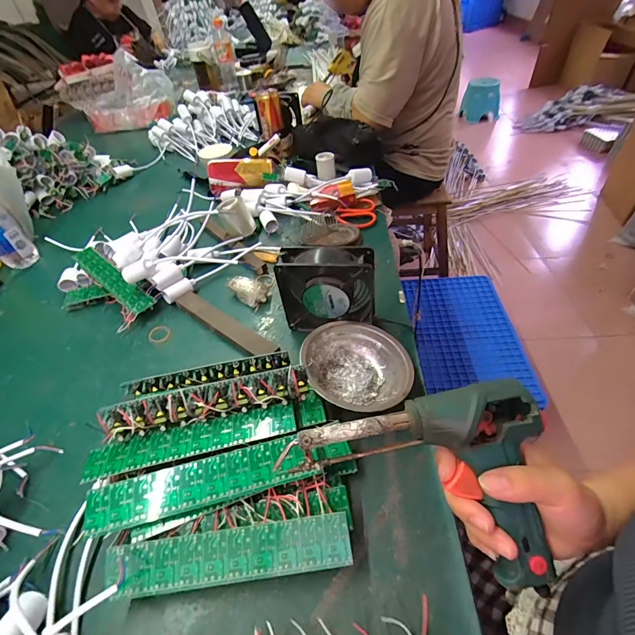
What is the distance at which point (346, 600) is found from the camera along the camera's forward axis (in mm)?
297

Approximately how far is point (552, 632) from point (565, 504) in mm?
165

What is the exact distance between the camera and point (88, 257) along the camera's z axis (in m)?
0.624

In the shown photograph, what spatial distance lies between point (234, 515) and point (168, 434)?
0.103m

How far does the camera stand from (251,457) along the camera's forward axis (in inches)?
12.91

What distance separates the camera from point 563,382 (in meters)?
1.287

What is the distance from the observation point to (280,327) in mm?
525

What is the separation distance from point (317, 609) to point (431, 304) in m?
1.000

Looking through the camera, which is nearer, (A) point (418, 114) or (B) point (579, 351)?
(A) point (418, 114)

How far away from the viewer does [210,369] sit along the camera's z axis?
17.27 inches

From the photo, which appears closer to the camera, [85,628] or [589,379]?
[85,628]

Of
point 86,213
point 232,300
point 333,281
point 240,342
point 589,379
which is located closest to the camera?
point 333,281

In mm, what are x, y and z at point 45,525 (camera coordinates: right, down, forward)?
(-279, 213, 365)

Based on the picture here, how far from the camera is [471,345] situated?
1058mm

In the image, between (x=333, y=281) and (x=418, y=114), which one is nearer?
(x=333, y=281)

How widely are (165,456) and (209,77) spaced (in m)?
1.484

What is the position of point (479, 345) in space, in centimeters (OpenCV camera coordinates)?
(47.9, 8.4, 105.3)

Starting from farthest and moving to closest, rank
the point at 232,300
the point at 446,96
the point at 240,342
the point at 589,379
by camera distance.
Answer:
the point at 589,379, the point at 446,96, the point at 232,300, the point at 240,342

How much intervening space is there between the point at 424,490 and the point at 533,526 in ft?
0.354

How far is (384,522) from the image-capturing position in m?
0.334

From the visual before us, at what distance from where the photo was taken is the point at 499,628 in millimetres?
358

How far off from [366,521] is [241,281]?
0.377 metres

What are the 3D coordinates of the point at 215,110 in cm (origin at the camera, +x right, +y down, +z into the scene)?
(-31.0, -63.1, 108.6)
